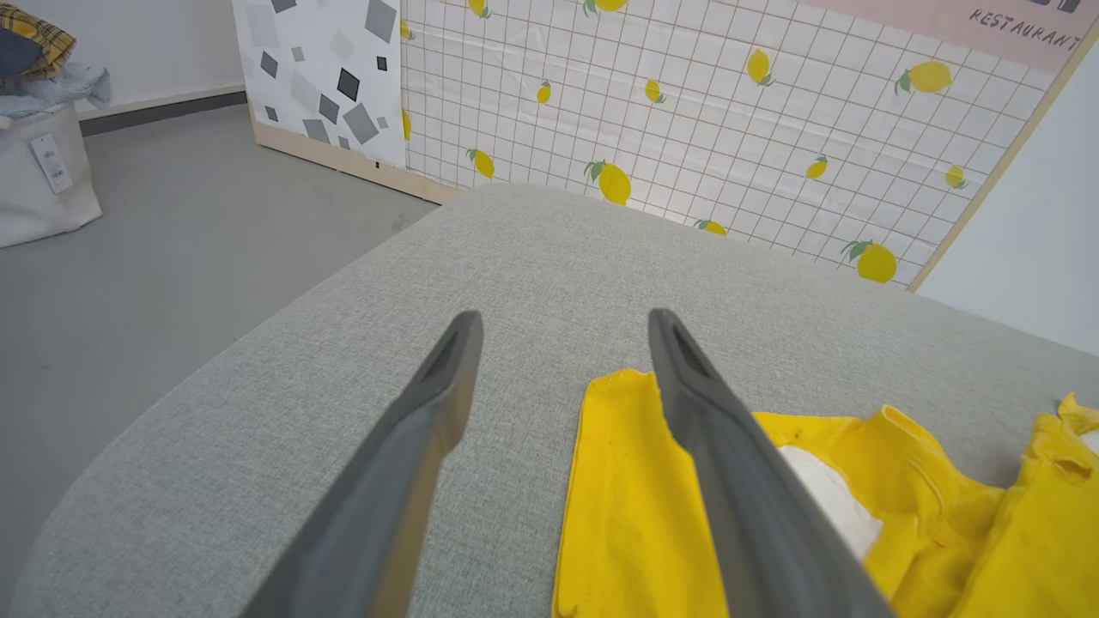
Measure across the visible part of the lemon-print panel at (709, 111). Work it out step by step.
True span ≈ 120.8 cm
Endpoints: (403, 44), (990, 173)
Apparent span = √((990 - 403)² + (173 - 44)²) = 601 px
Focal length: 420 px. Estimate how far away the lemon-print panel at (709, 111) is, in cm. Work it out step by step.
Depth = focal length × true span / apparent span = 420 × 120.8 / 601 = 84.4 cm
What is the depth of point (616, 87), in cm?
85.6
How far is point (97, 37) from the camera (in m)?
1.048
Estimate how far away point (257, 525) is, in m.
0.172
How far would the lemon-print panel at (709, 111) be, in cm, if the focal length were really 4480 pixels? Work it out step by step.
Depth = focal length × true span / apparent span = 4480 × 120.8 / 601 = 900.5 cm
